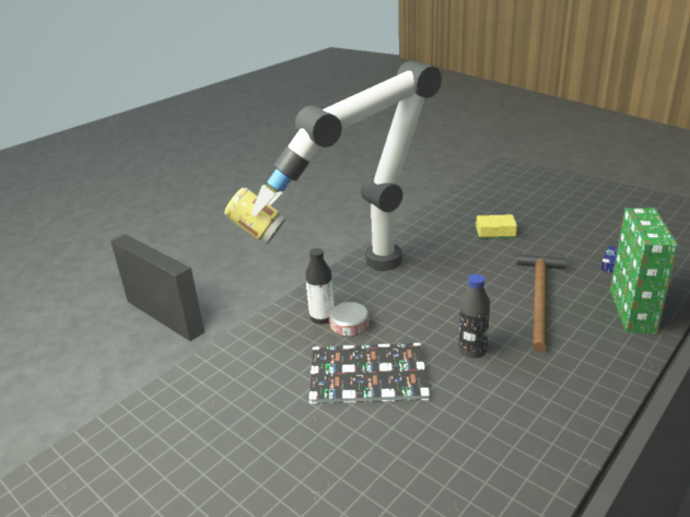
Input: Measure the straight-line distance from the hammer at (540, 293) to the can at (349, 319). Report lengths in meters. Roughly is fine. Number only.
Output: 0.4
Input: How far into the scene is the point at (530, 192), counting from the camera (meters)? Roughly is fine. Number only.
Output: 1.8
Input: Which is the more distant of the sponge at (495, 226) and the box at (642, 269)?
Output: sponge
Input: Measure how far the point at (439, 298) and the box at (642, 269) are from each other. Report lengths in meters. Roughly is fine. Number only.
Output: 0.4
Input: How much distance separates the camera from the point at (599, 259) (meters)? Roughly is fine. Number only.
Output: 1.5
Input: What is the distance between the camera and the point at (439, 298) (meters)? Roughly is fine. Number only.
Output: 1.4
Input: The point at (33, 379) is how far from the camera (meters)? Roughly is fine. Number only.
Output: 2.4
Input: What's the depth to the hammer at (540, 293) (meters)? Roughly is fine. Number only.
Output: 1.4
